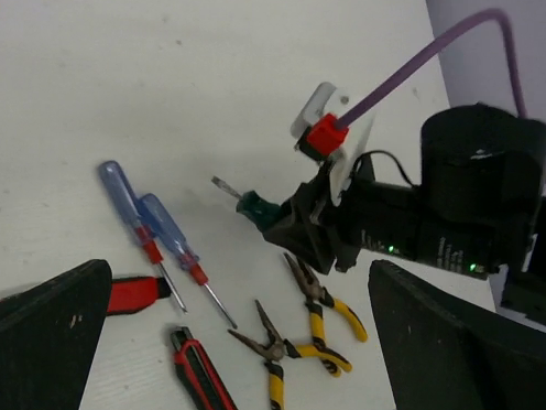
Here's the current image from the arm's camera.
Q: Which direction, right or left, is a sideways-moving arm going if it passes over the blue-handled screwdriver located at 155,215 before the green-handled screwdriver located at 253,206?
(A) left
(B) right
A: (B)
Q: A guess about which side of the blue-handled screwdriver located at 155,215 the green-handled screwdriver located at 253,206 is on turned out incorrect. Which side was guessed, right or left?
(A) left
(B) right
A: (A)
